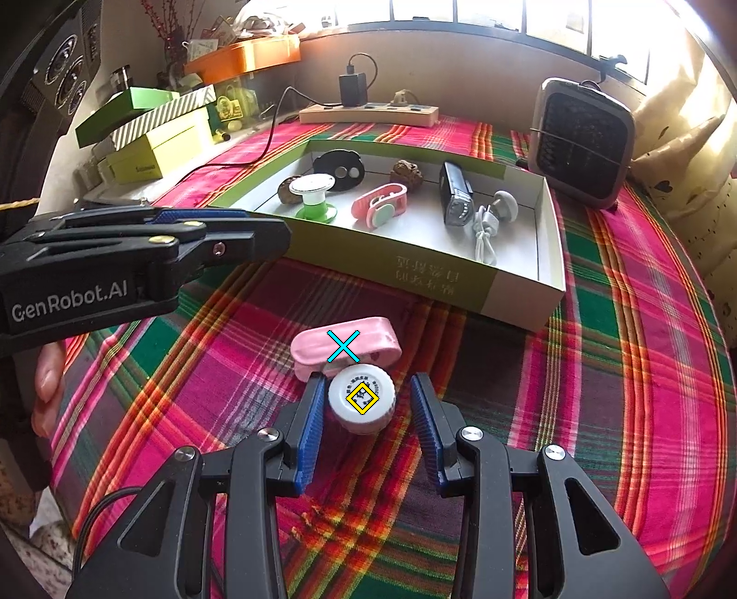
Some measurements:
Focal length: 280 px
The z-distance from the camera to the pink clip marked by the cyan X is 12.0 cm.
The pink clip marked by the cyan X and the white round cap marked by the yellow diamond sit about 2.4 cm from each other.
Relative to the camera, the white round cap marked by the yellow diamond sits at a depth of 10.9 cm.
